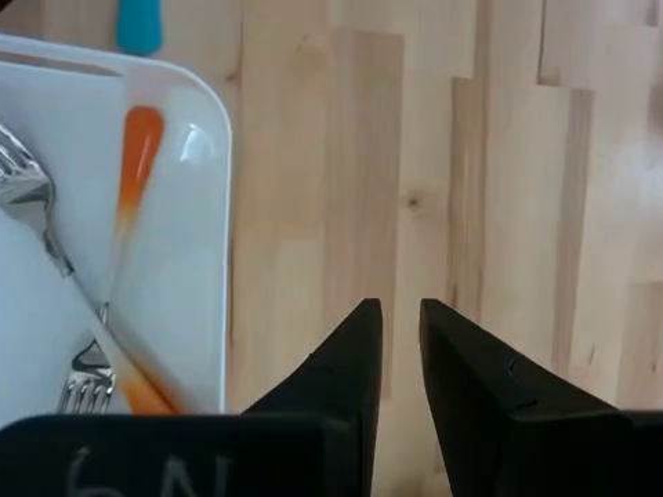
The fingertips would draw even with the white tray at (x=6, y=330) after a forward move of 0.092m.
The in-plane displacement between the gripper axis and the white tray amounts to 0.186m to the left and 0.059m down.
